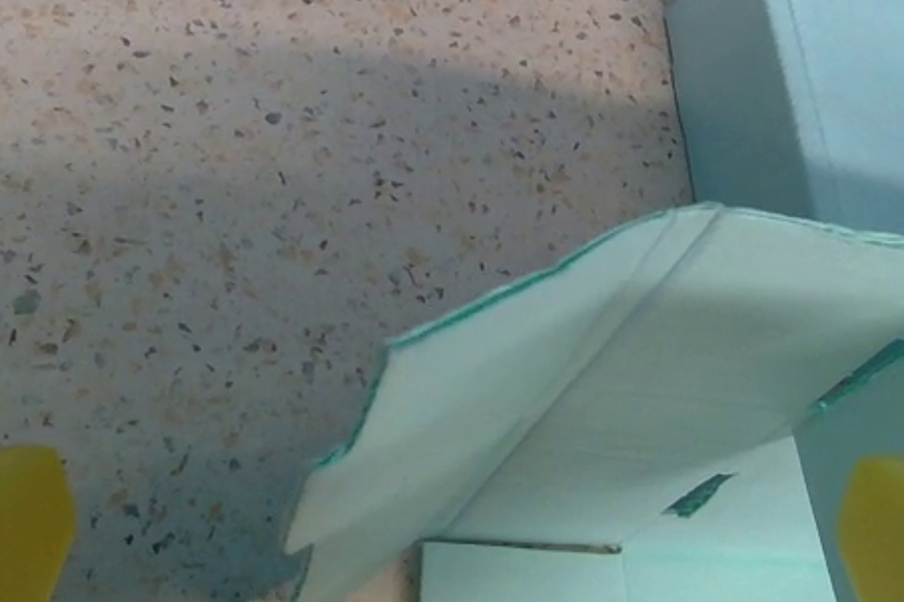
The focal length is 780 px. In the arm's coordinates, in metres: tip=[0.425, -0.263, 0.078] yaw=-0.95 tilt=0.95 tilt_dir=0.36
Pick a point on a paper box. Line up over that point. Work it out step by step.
Paper box: at (867, 90)
Spot straight below the gripper: (340, 518)
Gap right in the picture ≈ 0.107 m
Gap up in the picture ≈ 0.092 m
Picture right, in the arm's axes = (cos(yaw), sin(yaw)) = (cos(-0.95), sin(-0.95)) = (0.582, -0.813)
Picture up, in the arm's axes = (-sin(yaw), cos(yaw)) = (0.813, 0.582)
Move = gap right × picture right + gap up × picture up = 0.107 × (0.582, -0.813) + 0.092 × (0.813, 0.582) = (0.137, -0.033) m
Target = tip + move = (0.425, -0.263) + (0.137, -0.033) = (0.562, -0.296) m
Distance to move = √(0.137² + (-0.033)²) = 0.141 m
Lined up already (within 0.02 m)? 0.141 ≥ 0.02, so no
